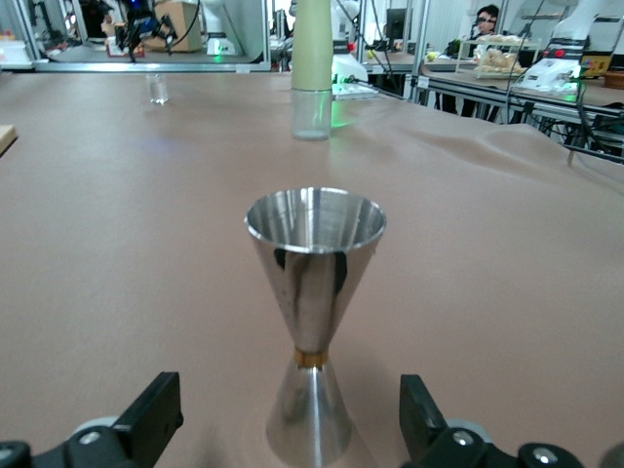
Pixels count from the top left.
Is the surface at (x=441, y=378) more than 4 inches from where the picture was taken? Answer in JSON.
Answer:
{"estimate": true}
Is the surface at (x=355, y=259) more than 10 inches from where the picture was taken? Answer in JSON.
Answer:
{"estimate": false}
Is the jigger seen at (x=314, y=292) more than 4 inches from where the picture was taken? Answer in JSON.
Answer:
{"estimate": true}
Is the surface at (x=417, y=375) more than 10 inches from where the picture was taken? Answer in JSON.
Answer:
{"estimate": false}
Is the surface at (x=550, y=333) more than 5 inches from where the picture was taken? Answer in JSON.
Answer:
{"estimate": true}
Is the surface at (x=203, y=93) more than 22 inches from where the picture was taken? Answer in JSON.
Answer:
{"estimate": true}
